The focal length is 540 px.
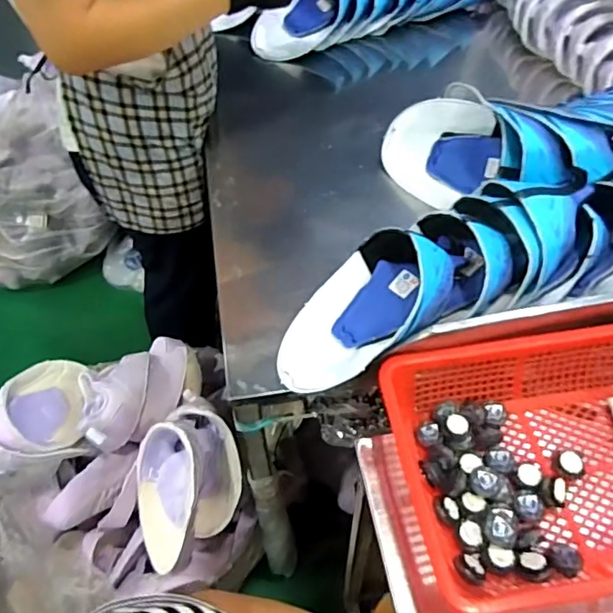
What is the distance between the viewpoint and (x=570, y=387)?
0.583 m

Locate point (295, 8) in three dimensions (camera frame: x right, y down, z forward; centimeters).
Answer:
(-2.3, -59.5, 105.7)

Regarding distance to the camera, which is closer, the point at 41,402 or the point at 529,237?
the point at 529,237

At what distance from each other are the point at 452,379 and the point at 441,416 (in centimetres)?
4.1

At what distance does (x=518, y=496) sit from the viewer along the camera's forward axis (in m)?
0.514

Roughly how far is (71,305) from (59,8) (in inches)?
43.83

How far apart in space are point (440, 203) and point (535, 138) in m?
0.165

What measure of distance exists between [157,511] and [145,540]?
0.138 ft

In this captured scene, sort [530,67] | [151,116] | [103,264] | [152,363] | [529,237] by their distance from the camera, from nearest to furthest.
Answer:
[529,237] < [151,116] < [152,363] < [530,67] < [103,264]

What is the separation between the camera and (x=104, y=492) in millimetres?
828

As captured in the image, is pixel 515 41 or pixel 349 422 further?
pixel 515 41

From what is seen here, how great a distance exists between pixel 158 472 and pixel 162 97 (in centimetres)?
56.4

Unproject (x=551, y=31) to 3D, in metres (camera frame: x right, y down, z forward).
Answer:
(0.437, -0.494, 0.962)

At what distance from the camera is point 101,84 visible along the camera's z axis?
2.438ft

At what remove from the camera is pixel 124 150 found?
80.1 centimetres

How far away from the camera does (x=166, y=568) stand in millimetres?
739

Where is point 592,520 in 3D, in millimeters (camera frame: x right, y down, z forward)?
(262, 196, 511)

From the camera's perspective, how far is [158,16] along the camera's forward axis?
0.656 m

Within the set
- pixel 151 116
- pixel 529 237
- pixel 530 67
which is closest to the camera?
pixel 529 237

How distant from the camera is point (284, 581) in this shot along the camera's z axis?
3.762ft

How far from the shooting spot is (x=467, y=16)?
116.8 centimetres

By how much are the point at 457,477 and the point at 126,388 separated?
1.691 feet
